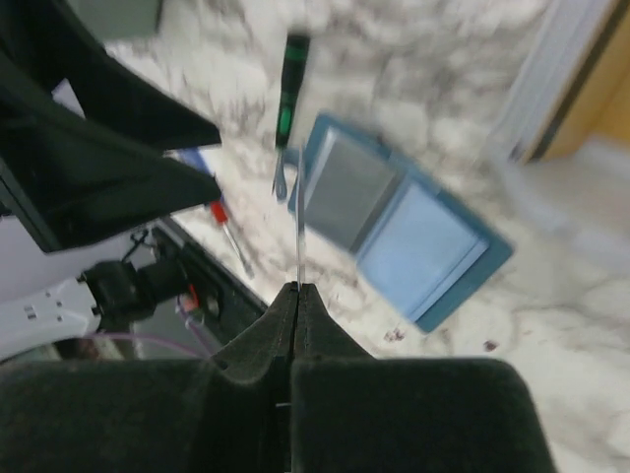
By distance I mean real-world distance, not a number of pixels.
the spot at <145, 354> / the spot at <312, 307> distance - 28.5 inches.
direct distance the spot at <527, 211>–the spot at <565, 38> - 3.7 inches.
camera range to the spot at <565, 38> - 6.1 inches.
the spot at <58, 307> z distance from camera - 17.9 inches.
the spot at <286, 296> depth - 5.0 inches.
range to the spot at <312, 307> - 4.5 inches.
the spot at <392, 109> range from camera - 10.2 inches.
